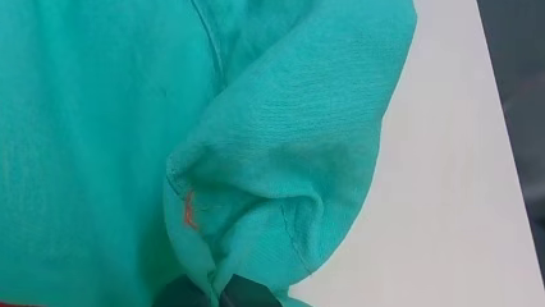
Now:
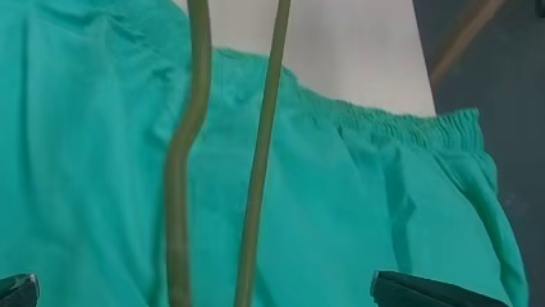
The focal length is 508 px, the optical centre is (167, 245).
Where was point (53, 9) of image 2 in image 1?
out of view
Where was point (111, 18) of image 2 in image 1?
out of view
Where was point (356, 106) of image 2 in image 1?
out of view
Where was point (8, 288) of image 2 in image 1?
on the gripper
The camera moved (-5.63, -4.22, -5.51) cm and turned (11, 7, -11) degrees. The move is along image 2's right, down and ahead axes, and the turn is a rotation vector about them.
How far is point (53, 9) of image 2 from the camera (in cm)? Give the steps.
In image 1: out of view, so can't triangulate
Depth by eye ≈ 23.9 cm
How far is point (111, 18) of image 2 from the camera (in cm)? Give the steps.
In image 1: out of view, so can't triangulate
Depth by eye ≈ 24.7 cm
